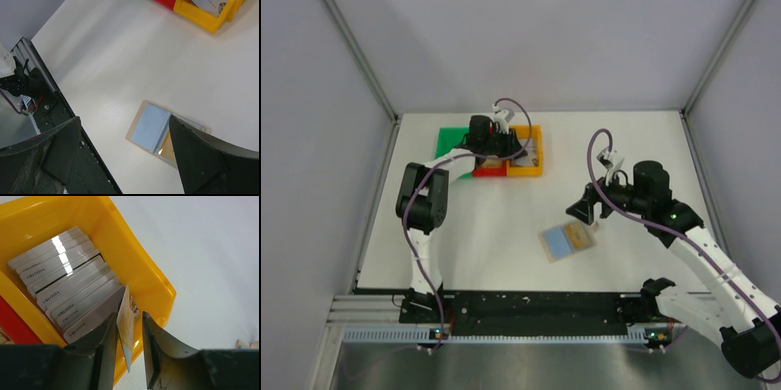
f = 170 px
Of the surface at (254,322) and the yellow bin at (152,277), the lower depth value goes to the yellow bin at (152,277).
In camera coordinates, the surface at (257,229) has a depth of 44cm.
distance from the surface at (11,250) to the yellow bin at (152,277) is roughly 14cm
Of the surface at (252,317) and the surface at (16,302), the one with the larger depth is the surface at (252,317).
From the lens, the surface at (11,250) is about 15cm away.
